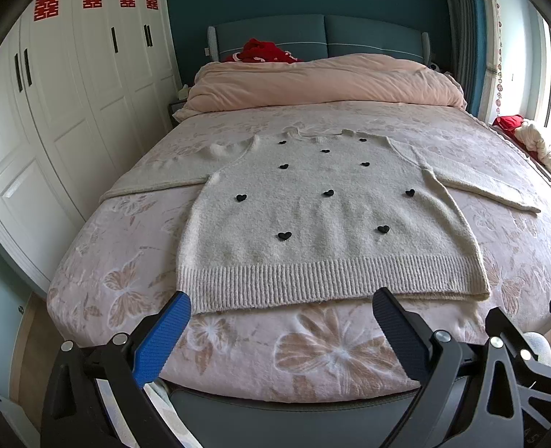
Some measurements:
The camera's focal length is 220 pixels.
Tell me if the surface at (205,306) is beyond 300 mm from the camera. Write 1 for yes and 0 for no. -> 0
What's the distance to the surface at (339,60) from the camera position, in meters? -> around 1.100 m
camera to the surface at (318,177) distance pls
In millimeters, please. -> around 444 mm
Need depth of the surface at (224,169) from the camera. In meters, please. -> around 0.503 m
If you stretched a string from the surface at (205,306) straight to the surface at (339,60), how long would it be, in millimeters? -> around 1511 mm
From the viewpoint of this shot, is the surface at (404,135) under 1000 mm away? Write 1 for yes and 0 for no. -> 1
